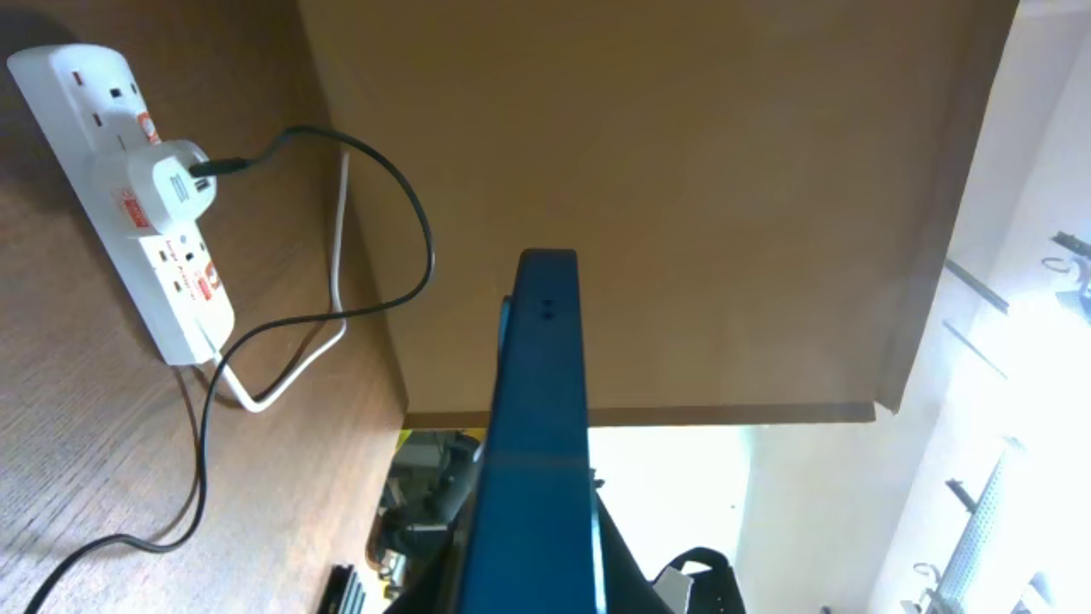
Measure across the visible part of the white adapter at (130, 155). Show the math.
Physical size: about 20.3 cm
Edges: (71, 45), (227, 337)
Apparent size = sqrt((227 - 71)^2 + (337 - 45)^2) = 331 px
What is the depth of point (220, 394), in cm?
44.5
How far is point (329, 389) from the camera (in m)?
0.646
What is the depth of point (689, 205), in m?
0.745
